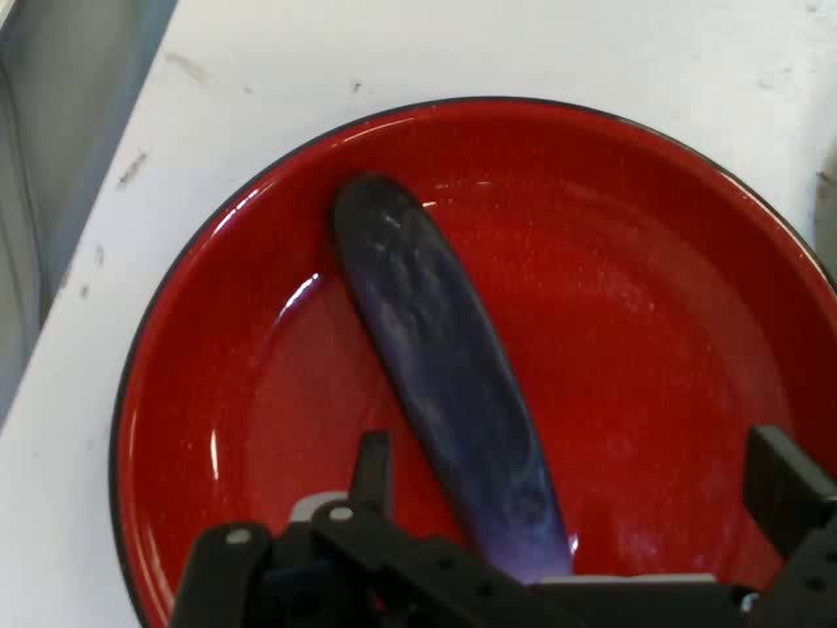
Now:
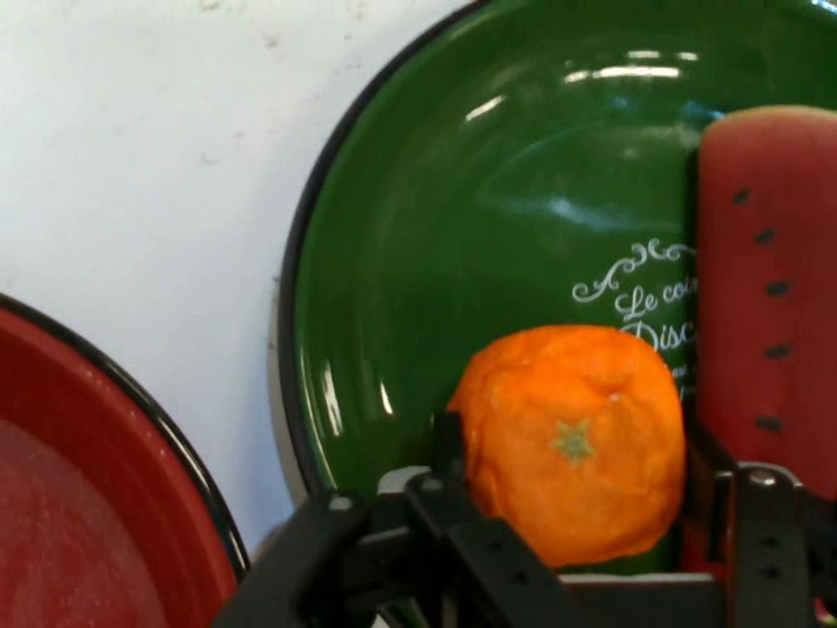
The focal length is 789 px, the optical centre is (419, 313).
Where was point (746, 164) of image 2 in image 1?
out of view
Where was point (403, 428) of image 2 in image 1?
out of view
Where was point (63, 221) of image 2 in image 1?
[655, 115]
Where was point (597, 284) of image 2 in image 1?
out of view
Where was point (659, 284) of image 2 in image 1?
out of view
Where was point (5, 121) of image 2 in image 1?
[611, 40]
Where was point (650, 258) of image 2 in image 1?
out of view
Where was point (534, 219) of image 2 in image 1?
out of view
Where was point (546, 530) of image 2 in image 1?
out of view
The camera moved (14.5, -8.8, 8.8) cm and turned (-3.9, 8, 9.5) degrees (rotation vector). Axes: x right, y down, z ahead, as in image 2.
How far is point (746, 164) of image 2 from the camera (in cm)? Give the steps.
Same point in image 1: out of view, so can't triangulate
Depth by eye ≈ 23.6 cm
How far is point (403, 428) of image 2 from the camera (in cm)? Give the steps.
Same point in image 1: out of view, so can't triangulate
Depth by eye ≈ 22.7 cm
